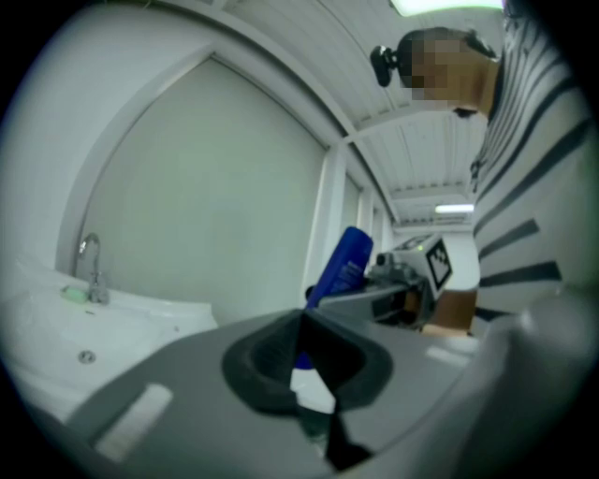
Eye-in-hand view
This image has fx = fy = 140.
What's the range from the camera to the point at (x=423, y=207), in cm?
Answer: 244.3
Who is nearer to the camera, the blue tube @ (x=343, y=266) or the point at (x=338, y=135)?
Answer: blue tube @ (x=343, y=266)
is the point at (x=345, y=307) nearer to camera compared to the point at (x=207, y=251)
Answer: Yep
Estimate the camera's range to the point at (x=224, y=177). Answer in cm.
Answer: 75.4
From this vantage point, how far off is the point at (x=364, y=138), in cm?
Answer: 150.8
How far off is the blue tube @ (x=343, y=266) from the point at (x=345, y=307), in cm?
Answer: 4.6
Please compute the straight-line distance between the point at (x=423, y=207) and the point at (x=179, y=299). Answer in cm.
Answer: 391.8
